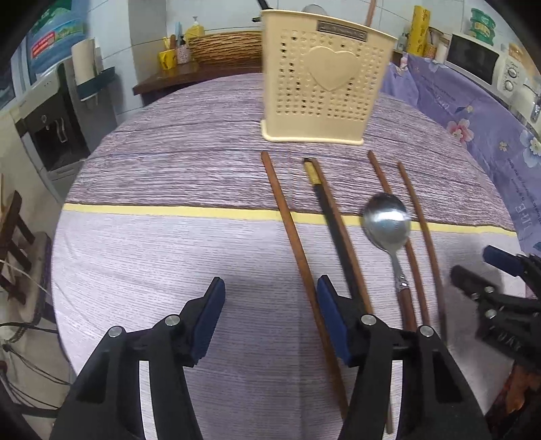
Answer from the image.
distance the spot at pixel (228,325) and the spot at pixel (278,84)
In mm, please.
214
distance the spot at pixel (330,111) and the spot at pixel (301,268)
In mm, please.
178
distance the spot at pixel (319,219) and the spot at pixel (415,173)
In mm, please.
172
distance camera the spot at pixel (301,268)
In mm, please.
139
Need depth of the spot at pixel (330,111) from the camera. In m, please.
0.203
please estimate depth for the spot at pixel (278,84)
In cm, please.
17.4
